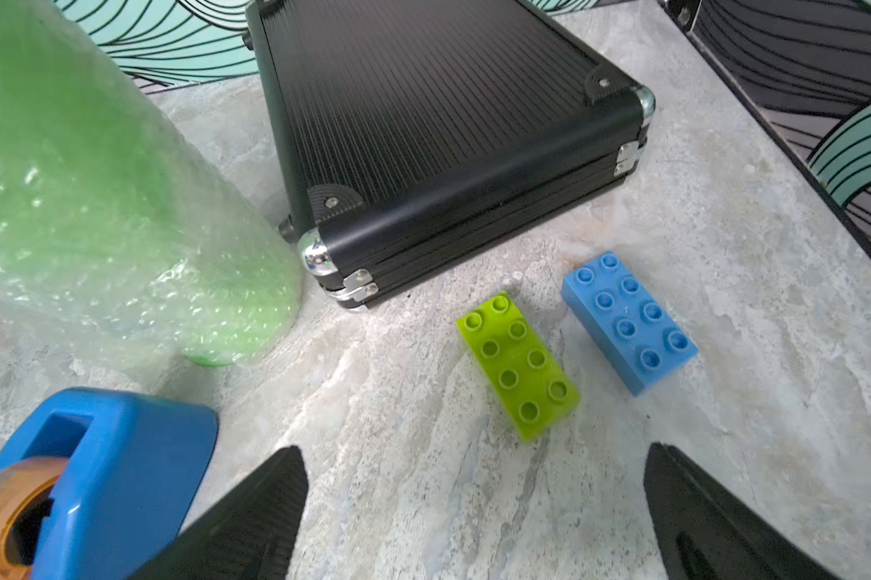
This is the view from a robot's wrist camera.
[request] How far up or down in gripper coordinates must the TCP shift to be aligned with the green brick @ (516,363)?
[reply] down 3.2 cm
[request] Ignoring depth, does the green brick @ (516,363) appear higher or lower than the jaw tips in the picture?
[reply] higher
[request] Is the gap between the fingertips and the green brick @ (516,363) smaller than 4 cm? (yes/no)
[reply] no
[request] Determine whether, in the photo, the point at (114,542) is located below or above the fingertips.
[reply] below
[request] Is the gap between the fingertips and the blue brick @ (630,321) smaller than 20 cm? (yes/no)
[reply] yes
